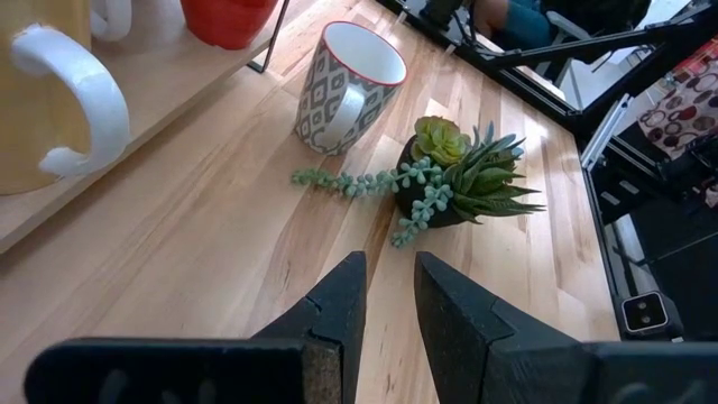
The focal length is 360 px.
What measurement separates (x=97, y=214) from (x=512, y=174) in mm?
306

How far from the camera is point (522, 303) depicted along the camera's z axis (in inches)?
15.11

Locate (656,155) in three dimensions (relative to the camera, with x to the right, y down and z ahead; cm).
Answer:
(212.3, -35.9, 258.3)

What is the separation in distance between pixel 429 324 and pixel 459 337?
0.060ft

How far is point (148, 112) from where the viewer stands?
0.831 ft

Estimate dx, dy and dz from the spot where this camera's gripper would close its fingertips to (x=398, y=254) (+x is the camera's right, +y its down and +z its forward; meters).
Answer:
(0.025, 0.027, 0.235)

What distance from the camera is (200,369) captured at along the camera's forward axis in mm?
35

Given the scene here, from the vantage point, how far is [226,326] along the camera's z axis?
24.1 centimetres

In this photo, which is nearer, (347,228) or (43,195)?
(43,195)

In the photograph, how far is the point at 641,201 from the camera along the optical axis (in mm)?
783

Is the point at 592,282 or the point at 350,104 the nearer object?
the point at 350,104

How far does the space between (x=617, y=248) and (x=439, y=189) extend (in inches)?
109.52

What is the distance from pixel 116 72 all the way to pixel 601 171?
855mm

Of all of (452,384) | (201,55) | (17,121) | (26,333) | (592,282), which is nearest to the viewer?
(452,384)

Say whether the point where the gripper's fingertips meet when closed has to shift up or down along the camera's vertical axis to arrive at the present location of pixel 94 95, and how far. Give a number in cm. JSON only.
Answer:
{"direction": "up", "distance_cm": 5.8}

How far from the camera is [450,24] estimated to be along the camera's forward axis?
2.292 feet

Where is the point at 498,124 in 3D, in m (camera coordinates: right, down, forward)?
(0.231, -0.137, 0.609)

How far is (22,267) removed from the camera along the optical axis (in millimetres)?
208

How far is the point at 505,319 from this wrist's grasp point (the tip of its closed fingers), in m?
0.046

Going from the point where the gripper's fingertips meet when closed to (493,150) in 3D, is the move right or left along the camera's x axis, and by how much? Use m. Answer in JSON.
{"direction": "right", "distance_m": 0.109}

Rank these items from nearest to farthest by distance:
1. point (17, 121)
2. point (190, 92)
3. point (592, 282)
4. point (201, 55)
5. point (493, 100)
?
1. point (17, 121)
2. point (190, 92)
3. point (201, 55)
4. point (592, 282)
5. point (493, 100)

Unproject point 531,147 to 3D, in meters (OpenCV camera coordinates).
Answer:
(0.288, -0.098, 0.615)

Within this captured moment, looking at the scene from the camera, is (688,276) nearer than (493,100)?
No

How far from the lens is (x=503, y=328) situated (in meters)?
0.063

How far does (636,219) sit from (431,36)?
281.9 centimetres

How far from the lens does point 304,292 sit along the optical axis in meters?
0.280

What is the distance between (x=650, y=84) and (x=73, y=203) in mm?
840
